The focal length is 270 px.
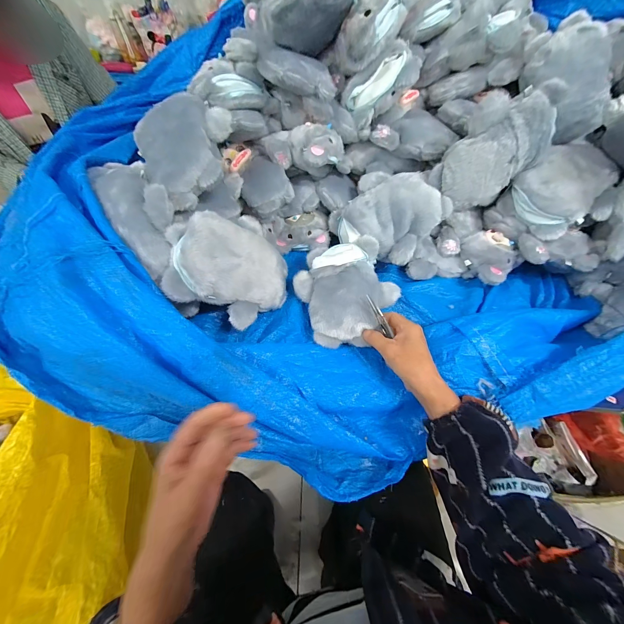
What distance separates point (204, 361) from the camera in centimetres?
32.9

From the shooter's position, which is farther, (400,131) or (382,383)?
(400,131)

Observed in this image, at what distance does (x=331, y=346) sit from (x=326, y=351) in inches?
0.42

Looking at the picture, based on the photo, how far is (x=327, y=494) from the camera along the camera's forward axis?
355mm

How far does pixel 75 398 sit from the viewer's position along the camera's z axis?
1.285 ft

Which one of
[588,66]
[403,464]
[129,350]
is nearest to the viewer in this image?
[129,350]

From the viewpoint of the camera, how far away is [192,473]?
0.745 ft

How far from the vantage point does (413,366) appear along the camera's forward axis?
330 mm

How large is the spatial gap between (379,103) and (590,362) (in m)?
0.48

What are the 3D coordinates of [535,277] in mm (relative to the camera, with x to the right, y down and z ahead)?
(428, -66, 515)

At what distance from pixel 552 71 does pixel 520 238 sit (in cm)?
25.1

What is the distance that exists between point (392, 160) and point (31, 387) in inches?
26.51

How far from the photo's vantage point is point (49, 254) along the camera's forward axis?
33.1 centimetres

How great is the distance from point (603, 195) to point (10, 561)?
1.24 meters

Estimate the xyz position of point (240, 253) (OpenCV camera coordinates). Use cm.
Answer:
(-10.2, -8.3, 38.4)

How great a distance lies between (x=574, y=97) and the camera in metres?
0.43

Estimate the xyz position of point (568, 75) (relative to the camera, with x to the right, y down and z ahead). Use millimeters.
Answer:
(396, -365, 416)

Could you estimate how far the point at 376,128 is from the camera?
48.5cm

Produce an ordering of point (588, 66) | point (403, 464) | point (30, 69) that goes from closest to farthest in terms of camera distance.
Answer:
point (403, 464), point (588, 66), point (30, 69)

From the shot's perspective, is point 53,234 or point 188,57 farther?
point 188,57

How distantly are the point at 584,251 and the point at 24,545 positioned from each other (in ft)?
3.79

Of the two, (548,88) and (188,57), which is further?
(188,57)

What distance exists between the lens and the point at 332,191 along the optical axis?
0.51m
